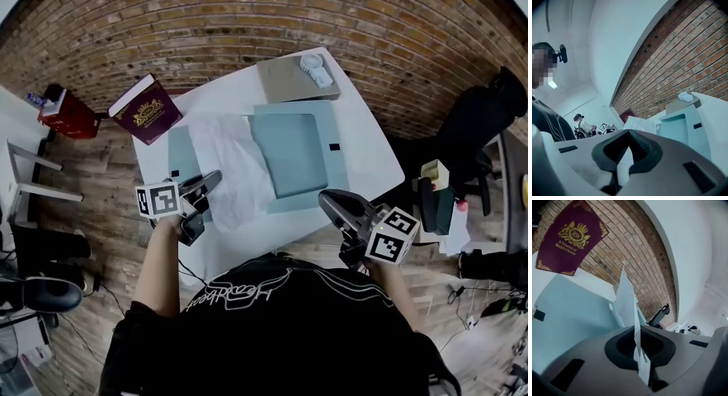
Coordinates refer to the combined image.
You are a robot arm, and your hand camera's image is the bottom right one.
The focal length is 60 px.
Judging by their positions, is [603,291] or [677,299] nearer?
[603,291]

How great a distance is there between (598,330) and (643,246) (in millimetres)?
711

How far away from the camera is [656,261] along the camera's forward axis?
0.565 meters

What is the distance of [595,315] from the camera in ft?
0.586

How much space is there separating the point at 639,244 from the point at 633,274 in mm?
306

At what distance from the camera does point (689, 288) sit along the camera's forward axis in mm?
816

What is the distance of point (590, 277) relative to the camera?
284 mm

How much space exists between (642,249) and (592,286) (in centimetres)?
56.7

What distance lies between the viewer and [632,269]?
0.575 metres

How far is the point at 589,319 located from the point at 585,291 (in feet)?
0.375

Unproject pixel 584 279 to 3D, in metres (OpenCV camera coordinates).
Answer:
(-0.215, -0.086, 0.233)

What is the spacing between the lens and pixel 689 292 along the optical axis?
2.982 feet

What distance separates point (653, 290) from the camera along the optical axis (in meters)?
0.808

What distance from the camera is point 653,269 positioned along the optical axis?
61.5 centimetres

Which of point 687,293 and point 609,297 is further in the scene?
point 687,293

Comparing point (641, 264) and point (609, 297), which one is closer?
point (609, 297)

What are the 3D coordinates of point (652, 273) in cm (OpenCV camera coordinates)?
(27.7, -30.9, 64.6)
